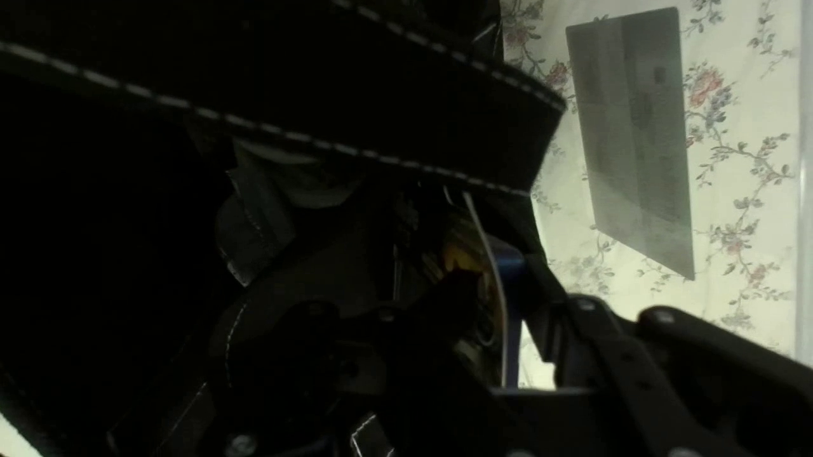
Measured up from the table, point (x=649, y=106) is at 6.8 inches.
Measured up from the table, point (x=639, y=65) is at 6.6 inches.
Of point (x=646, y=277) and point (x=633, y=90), point (x=633, y=90) is higher.
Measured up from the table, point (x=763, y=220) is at 0.0 inches.
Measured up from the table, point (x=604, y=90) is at 5.3 inches.
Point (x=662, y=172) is 7.0 inches above the table.
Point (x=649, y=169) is 6.6 inches above the table.
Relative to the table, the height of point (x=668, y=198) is 7.1 inches.
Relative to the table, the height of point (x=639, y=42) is 6.7 inches.
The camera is 16.6 inches above the table.
